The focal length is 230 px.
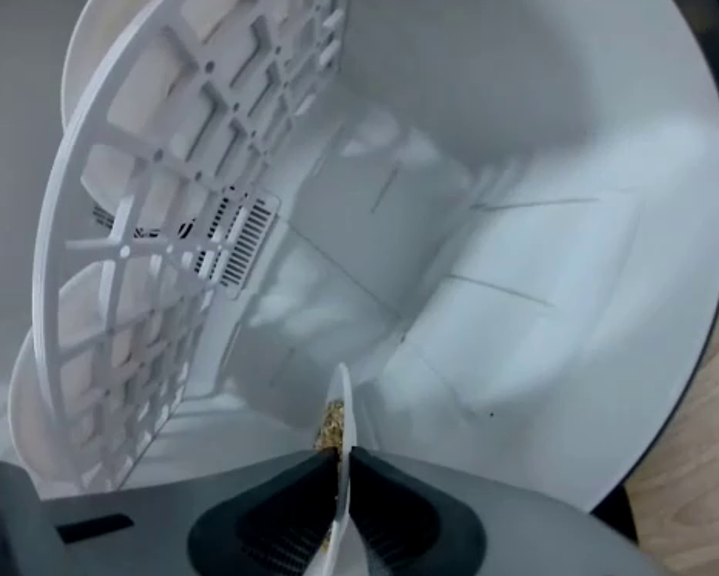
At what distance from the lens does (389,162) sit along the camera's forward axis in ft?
0.67

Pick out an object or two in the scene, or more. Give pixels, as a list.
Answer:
- white lattice shelf (176, 196)

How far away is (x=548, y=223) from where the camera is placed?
120mm

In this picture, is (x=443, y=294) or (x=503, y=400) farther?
(x=443, y=294)

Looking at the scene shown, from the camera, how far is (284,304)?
213 millimetres

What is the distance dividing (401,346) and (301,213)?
146mm

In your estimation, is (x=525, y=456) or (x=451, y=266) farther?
(x=451, y=266)

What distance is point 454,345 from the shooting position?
0.462 feet

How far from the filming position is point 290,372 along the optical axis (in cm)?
22.1

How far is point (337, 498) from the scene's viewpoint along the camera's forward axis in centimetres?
8.1

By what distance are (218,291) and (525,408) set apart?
24.4cm

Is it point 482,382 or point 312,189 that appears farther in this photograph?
point 312,189

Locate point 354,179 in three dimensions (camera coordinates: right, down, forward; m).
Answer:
(-0.004, -0.096, 0.204)

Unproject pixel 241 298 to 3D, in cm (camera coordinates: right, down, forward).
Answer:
(-11.3, 0.8, 20.8)

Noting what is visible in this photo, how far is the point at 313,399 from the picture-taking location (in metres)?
0.23

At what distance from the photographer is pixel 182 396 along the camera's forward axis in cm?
19.0

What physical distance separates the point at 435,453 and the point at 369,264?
159mm

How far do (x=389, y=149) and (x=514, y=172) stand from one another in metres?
0.10
